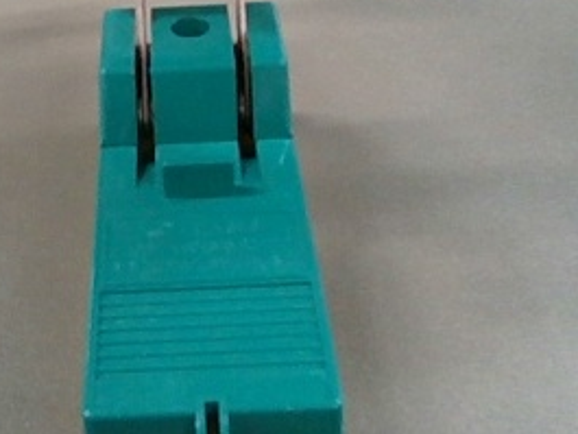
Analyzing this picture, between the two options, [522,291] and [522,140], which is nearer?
[522,291]

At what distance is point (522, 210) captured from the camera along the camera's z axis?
0.724 feet

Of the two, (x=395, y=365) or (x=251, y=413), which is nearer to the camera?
(x=251, y=413)

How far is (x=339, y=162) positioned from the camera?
0.761 feet

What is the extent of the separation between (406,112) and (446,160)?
23 millimetres

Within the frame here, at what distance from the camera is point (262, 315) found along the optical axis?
153mm

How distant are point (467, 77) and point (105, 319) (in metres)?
0.155

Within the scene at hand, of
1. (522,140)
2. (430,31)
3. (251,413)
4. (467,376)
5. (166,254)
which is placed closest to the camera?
(251,413)

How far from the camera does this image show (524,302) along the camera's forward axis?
0.650ft

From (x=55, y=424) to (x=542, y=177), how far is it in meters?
0.139

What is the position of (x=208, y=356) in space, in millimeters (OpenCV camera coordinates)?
(-14, 24, 145)

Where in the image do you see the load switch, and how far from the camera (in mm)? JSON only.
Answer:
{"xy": [210, 286], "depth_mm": 156}

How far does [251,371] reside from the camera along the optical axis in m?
0.144

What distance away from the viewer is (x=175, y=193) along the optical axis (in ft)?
0.574

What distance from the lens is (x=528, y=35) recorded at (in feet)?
0.926

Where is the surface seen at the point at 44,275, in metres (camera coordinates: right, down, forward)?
(-0.058, 0.014, 0.196)

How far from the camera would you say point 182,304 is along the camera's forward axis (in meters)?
0.153

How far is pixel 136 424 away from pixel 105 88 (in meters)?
0.075
